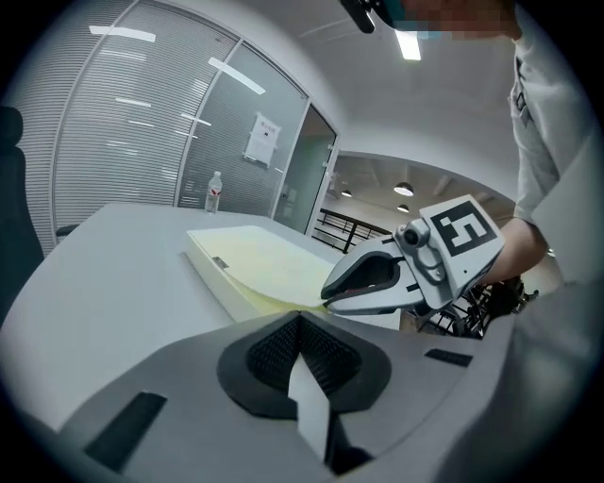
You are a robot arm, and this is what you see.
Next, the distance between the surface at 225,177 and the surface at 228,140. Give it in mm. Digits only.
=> 357
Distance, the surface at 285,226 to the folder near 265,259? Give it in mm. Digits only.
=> 712
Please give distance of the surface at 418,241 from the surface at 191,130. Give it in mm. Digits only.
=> 1479
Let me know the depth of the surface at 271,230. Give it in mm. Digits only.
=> 765
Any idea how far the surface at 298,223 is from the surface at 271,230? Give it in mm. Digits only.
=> 1923
